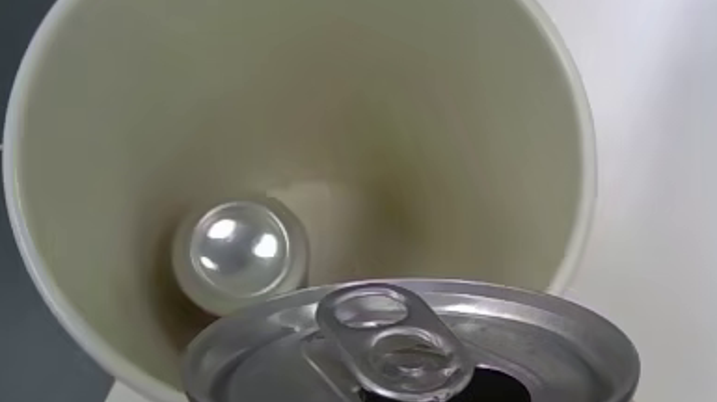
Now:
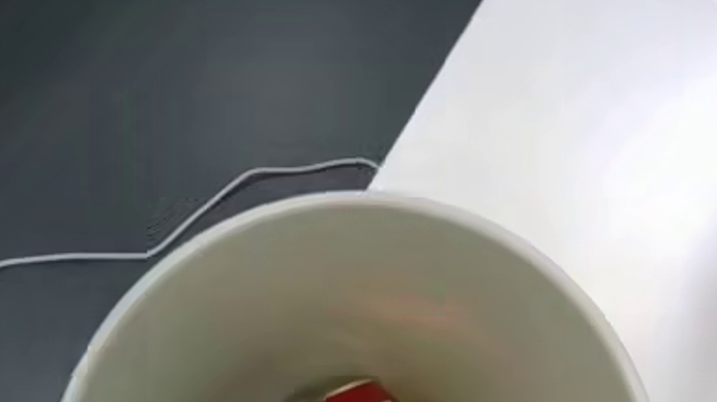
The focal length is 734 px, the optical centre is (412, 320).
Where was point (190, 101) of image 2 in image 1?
out of view
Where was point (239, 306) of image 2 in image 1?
[196, 42]
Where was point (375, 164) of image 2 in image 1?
hidden
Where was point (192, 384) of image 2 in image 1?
[163, 132]
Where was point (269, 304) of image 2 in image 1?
[227, 45]
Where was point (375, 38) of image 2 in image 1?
out of view
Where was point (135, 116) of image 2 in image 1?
out of view
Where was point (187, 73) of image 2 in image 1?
out of view
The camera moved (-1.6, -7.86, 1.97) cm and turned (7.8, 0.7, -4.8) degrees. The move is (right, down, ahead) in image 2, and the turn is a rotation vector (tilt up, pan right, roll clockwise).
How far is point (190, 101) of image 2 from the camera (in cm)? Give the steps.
Match in image 1: out of view, so can't triangulate
Depth ~ 144.5 cm
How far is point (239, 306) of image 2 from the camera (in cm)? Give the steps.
Match in image 1: (196, 42)
Lens distortion: small
With the camera's turn undone = (196, 42) rotated by (-7.8, -0.7, 4.8) degrees = (215, 134)
Disparity in y = 134 - 306 = -172 px
Pixels from centre = 134 - 320 = -186 px
Depth = (focal length * move down - pixels from centre * move ahead) / disparity = (734 * (-7.86) - (-186) * 1.97) / (-172) = (-5769.24 - (-366.42)) / (-172) = -5402.82 / (-172) = 31.4 cm
